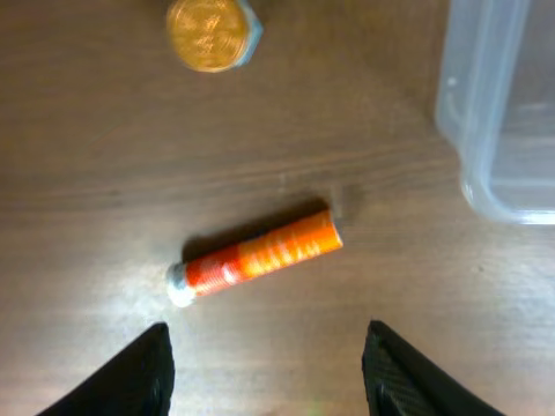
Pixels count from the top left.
teleop check: sideways distance from claw to the container at (539,114)?
16.8 cm to the right.
Along the approach direction, how far is the container at (539,114) past the fingertips?
16.5 cm.
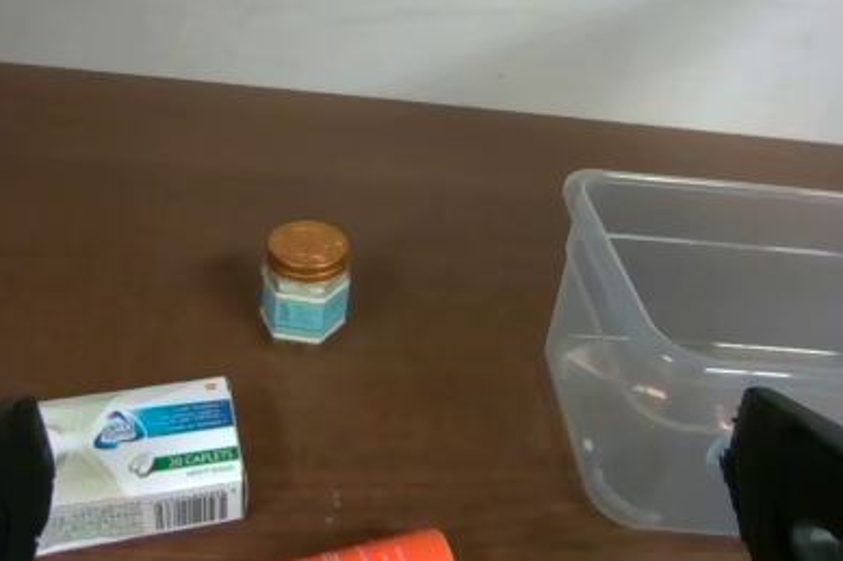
teleop check: sideways distance from claw to the jar?
4.3 cm to the left.
Along the approach direction, how far is the jar past the fingertips?
20.8 cm.
